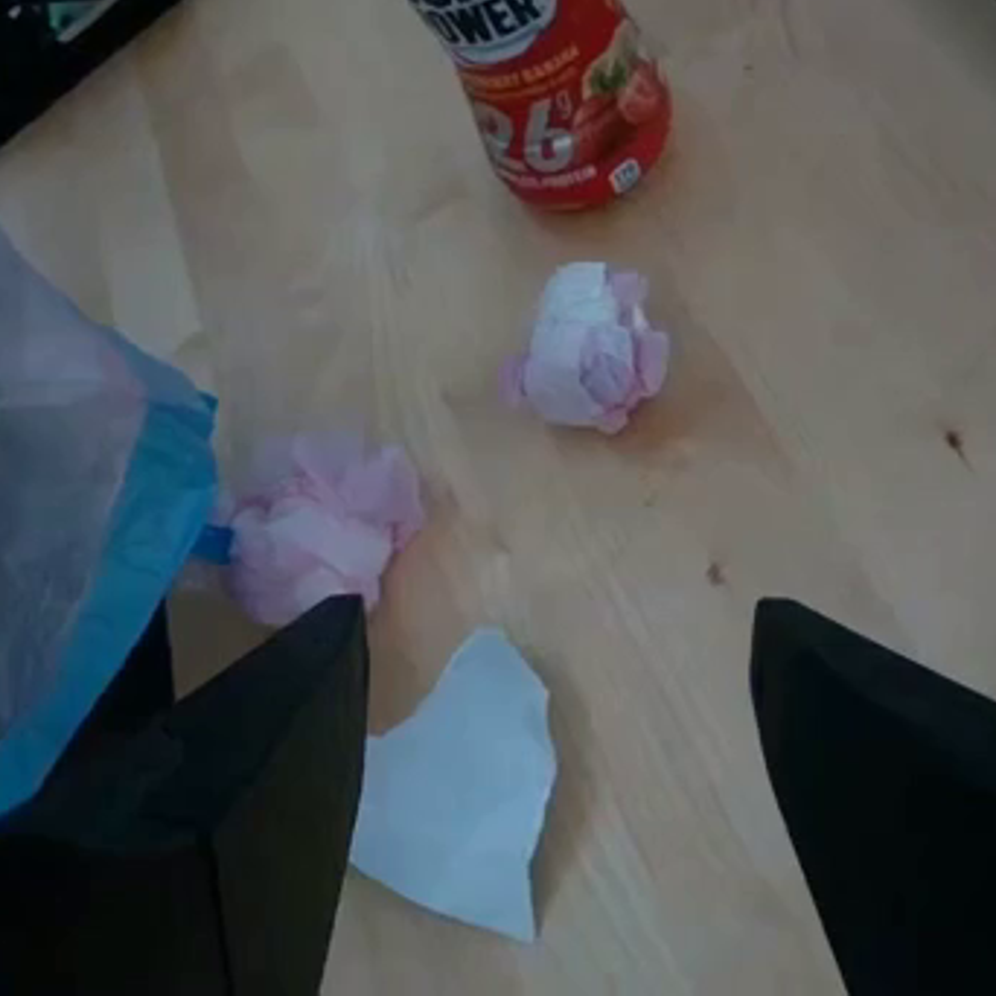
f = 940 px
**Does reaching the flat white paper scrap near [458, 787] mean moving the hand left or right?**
My answer: left.

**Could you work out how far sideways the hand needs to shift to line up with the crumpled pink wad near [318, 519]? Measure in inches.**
Roughly 2.2 in left for the crumpled pink wad near [318, 519].

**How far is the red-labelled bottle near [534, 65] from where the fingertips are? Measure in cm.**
Distance is 24.3 cm.

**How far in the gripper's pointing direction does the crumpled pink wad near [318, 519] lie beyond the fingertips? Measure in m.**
About 0.187 m along the axis.

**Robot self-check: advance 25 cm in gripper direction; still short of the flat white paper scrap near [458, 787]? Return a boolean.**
False

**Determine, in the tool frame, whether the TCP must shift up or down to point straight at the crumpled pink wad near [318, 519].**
In the gripper's frame, the vertical direction toward the crumpled pink wad near [318, 519] is down.

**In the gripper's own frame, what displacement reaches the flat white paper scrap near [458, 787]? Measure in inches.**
Measured from the fingertips in the gripper's frame, the flat white paper scrap near [458, 787] lies 0.4 in left, 5.0 in down and 5.2 in forward.

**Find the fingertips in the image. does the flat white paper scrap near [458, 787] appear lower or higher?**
The flat white paper scrap near [458, 787] is lower in the image.

